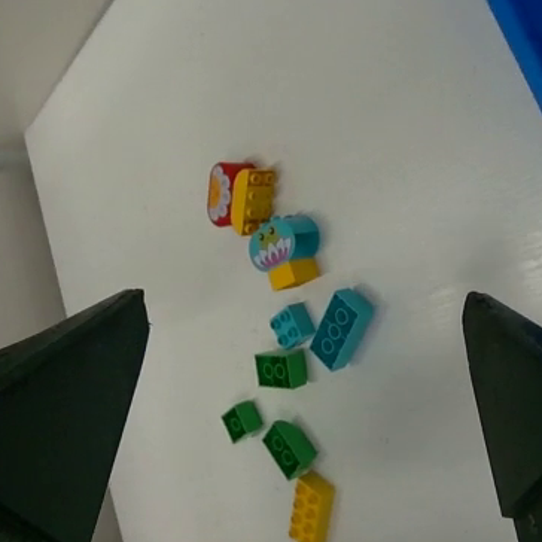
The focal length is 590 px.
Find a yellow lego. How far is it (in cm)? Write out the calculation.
Position in the image: (314, 492)
Edges: (293, 508), (330, 514)
Size in pixels = √((330 − 293)² + (514 − 508)²) = 37 px
True size ≈ 3.5 cm
Distance = focal length × true size ÷ size in pixels = 590 × 3.5 ÷ 37 = 55.8 cm
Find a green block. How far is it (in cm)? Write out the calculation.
Position in the image: (294, 451)
Edges: (273, 424), (304, 468)
Size in pixels = √((304 − 273)² + (468 − 424)²) = 54 px
True size ≈ 4.9 cm
Distance = focal length × true size ÷ size in pixels = 590 × 4.9 ÷ 54 = 53.5 cm
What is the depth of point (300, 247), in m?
0.51
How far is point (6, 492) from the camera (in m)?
0.09
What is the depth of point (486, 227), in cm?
41.1
